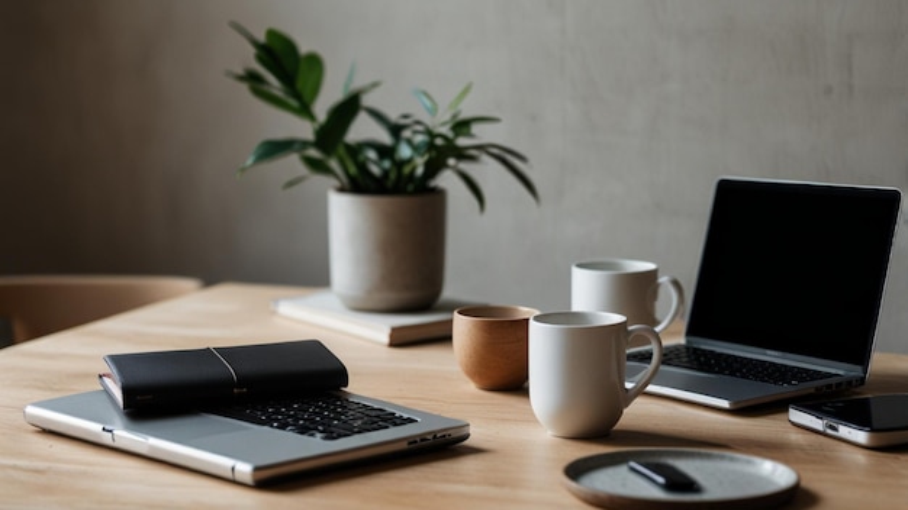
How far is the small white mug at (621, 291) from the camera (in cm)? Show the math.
Edge pixels: (570, 273), (685, 303)
Physical size ~ 14.4 cm
Size in pixels = sqrt((685 - 570)**2 + (303 - 273)**2) = 119 px
Focal length ~ 1200 px
Depth = focal length * physical size / size in pixels = 1200 * 14.4 / 119 = 145.2 cm
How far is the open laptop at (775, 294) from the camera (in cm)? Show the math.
Edge pixels: (792, 181), (747, 407)
Physical size ~ 26.7 cm
Size in pixels = sqrt((792 - 747)**2 + (407 - 181)**2) = 230 px
Depth = focal length * physical size / size in pixels = 1200 * 26.7 / 230 = 139.3 cm
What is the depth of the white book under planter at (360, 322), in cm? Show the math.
Edge pixels: (275, 310), (452, 323)
Physical size ~ 24.9 cm
Size in pixels = sqrt((452 - 275)**2 + (323 - 310)**2) = 177 px
Depth = focal length * physical size / size in pixels = 1200 * 24.9 / 177 = 168.8 cm
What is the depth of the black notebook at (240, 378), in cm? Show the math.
Edge pixels: (102, 385), (346, 367)
Physical size ~ 24.6 cm
Size in pixels = sqrt((346 - 102)**2 + (385 - 367)**2) = 245 px
Depth = focal length * physical size / size in pixels = 1200 * 24.6 / 245 = 120.5 cm
